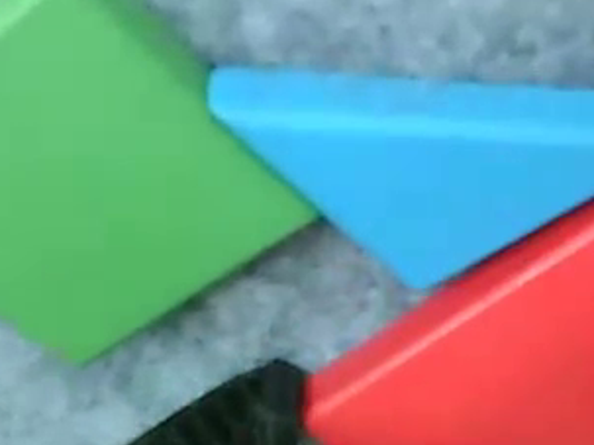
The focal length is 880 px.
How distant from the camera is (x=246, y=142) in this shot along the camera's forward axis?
85 millimetres

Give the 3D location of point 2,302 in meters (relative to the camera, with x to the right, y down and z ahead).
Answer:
(-0.031, 0.008, 0.096)

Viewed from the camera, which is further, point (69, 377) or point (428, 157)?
point (69, 377)

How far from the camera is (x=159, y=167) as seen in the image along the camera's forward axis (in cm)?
8.7

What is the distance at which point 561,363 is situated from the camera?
0.100 metres

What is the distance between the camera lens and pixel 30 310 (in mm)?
96

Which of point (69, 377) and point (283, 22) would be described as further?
point (69, 377)

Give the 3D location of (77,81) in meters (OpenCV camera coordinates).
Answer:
(-0.020, -0.013, 0.082)

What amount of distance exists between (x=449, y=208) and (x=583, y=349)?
0.025 m

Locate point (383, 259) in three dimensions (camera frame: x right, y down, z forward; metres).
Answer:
(0.009, 0.004, 0.094)

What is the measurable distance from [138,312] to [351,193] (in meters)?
0.027

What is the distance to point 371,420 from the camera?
0.340 feet

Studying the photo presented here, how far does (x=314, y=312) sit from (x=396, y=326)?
0.010 meters

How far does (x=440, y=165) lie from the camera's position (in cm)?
8.6

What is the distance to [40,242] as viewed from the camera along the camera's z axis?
92 mm

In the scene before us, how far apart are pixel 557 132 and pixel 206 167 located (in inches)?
1.36

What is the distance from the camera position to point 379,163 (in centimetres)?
8.6

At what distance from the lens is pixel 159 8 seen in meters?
0.090
